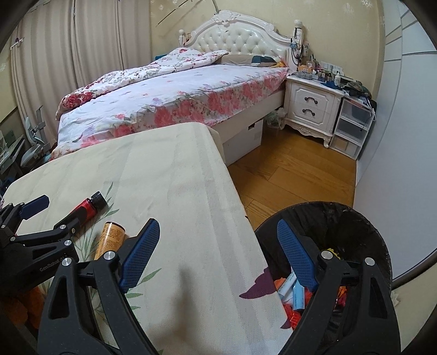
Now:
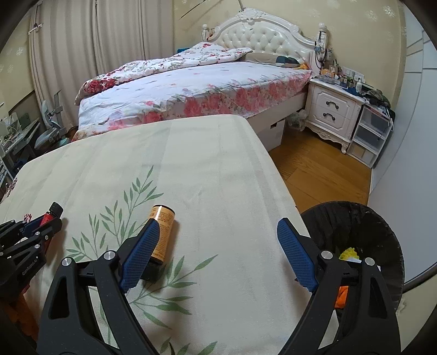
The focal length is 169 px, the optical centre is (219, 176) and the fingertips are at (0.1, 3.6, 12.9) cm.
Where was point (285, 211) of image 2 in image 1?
[232, 222]
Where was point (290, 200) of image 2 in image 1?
[239, 210]
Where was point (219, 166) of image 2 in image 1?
[171, 178]
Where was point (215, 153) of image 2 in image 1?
[169, 164]
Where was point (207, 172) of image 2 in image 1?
[159, 185]
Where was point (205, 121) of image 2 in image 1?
[165, 132]
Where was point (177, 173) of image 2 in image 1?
[132, 189]
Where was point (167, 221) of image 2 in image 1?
[115, 236]
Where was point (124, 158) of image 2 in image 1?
[91, 175]
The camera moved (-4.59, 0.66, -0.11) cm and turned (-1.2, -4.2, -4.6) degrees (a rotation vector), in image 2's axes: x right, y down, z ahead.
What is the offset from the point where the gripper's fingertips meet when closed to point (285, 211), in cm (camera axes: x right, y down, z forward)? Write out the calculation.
Same point in image 1: (232, 222)
Lens distortion: too large to triangulate
Estimated depth ≈ 16.1 cm
Right of the camera ≈ 6.7 cm
Down from the camera ≈ 3.6 cm
From the fingertips = (right, down, depth) − fingertips = (6.7, 3.6, 16.1) − (0.1, 3.6, 12.9) = (6.6, 0.0, 3.2) cm
Between the fingers? no
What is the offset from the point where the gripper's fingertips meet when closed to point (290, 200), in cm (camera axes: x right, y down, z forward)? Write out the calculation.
Same point in image 1: (239, 210)
Lens distortion: too large to triangulate
Estimated depth ≈ 17.1 cm
Right of the camera ≈ 7.7 cm
Down from the camera ≈ 2.7 cm
From the fingertips = (right, down, depth) − fingertips = (7.7, 2.7, 17.1) − (0.1, 3.6, 12.9) = (7.6, -0.9, 4.2) cm
Between the fingers? no
